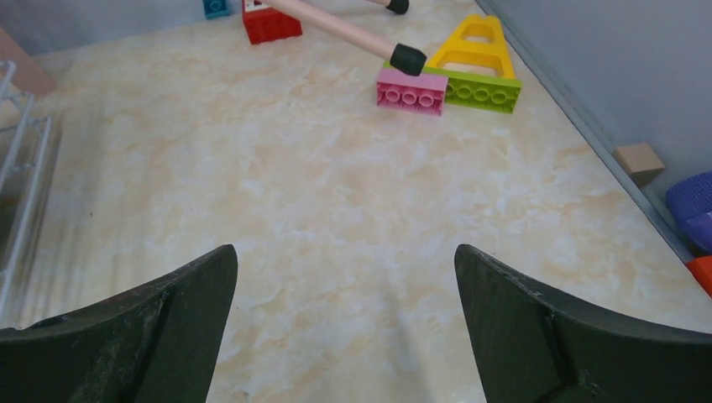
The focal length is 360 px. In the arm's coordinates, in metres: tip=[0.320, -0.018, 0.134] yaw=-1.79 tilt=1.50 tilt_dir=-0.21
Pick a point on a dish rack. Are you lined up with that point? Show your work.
Dish rack: pixel (23, 129)
Where the gripper would land, going straight down: (366, 337)
Offset right in the image ≈ -0.341 m
Offset up in the image ≈ 0.203 m
Image right, in the arm's axes = (cos(yaw), sin(yaw)) = (cos(-1.79), sin(-1.79)) = (-0.217, -0.976)
Image up, in the arm's axes = (-sin(yaw), cos(yaw)) = (0.976, -0.217)
Move = offset right × image right + offset up × image up = -0.341 × (-0.217, -0.976) + 0.203 × (0.976, -0.217) = (0.272, 0.289) m
New position = tip + move = (0.320, -0.018) + (0.272, 0.289) = (0.592, 0.271) m
Distance to move = √(0.272² + 0.289²) = 0.397 m
Lined up (within 0.02 m)? 0.397 ≥ 0.02, so no
